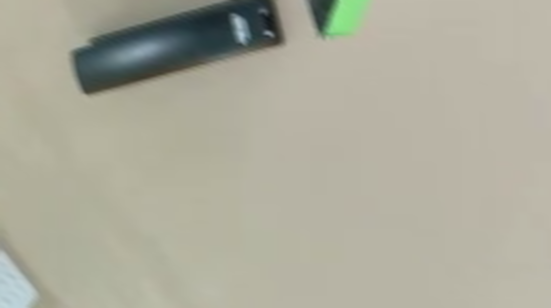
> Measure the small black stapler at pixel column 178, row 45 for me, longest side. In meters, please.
Approximately 0.120 m.
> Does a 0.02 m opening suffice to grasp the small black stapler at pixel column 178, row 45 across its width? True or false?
False.
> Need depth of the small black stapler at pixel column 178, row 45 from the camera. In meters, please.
Approximately 0.416 m.
